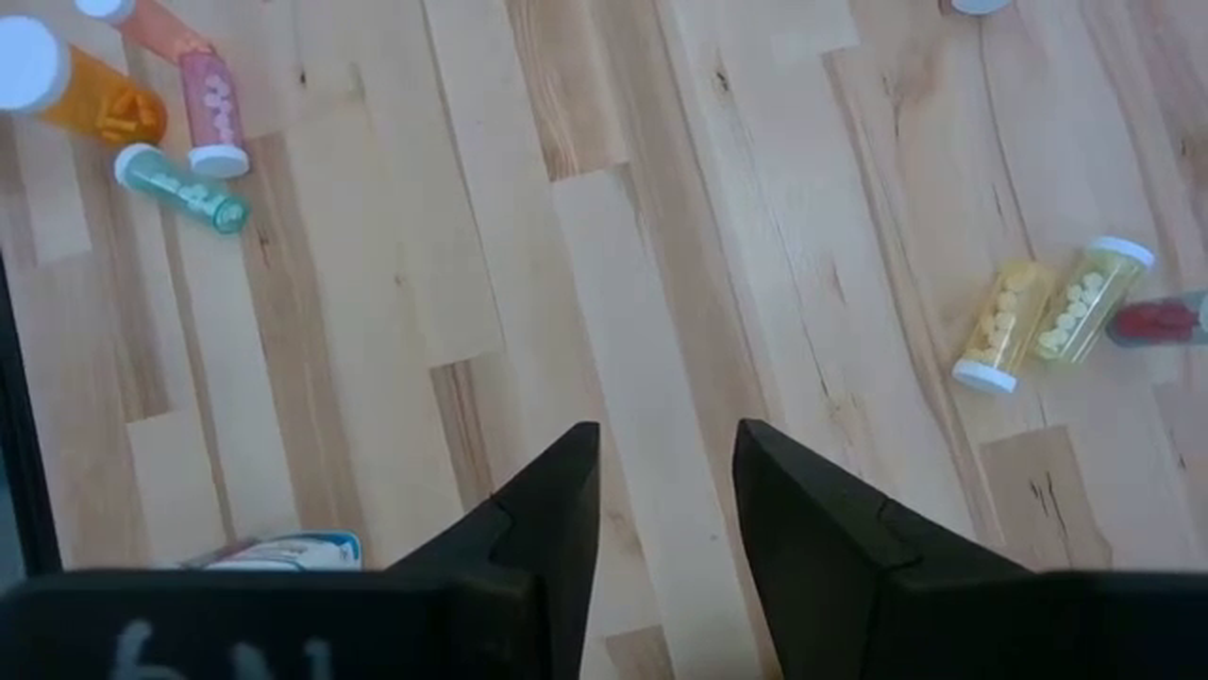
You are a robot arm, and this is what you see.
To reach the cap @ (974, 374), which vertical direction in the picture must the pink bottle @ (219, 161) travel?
Down.
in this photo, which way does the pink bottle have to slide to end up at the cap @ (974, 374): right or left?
Right.
